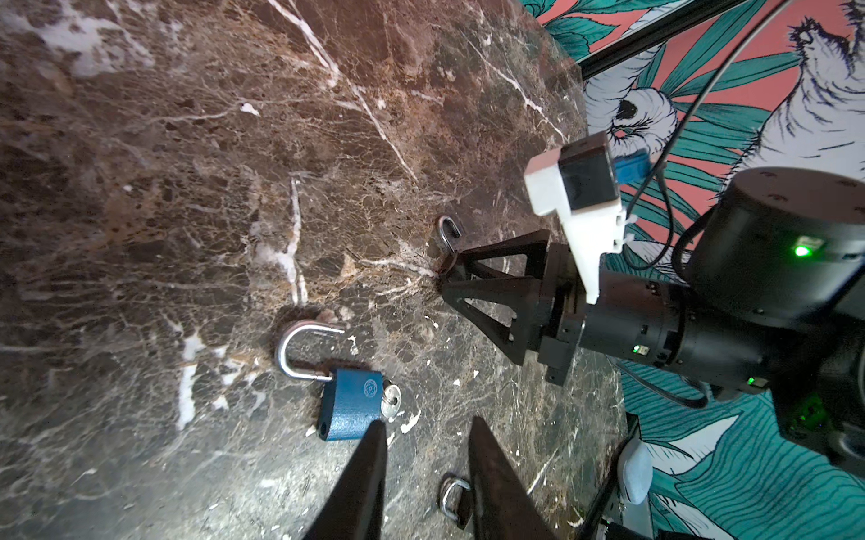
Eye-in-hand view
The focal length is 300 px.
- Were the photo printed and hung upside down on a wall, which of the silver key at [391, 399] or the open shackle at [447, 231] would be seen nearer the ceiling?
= the silver key
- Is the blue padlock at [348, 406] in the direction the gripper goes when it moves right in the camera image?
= no
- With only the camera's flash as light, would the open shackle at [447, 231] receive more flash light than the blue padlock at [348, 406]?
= no
